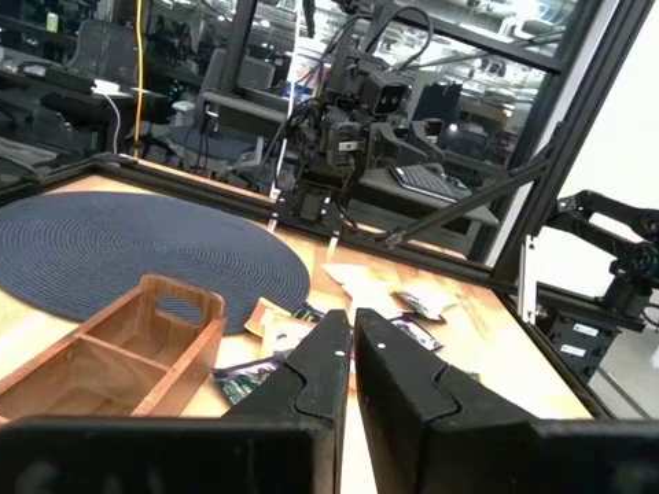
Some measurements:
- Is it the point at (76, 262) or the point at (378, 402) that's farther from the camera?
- the point at (76, 262)
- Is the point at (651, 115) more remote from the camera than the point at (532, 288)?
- yes
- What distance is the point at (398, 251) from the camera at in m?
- about 0.783 metres
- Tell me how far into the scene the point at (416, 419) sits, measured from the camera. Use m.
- about 0.063 metres
